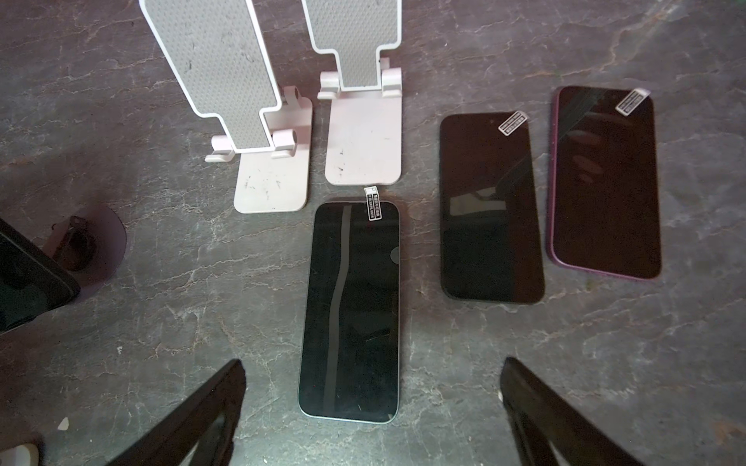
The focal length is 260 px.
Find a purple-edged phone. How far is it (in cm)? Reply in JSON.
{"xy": [604, 217], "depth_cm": 19.3}
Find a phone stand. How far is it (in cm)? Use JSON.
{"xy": [356, 28], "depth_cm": 18.1}
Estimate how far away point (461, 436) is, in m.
0.172
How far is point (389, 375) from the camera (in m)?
0.180
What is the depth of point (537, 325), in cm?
18.5
